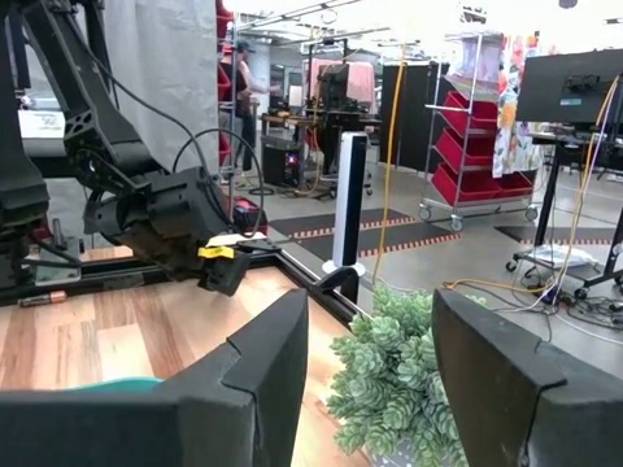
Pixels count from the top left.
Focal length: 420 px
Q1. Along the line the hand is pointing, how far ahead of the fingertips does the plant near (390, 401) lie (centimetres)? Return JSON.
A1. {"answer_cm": 11.2}

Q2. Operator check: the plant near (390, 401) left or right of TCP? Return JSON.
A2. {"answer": "right"}

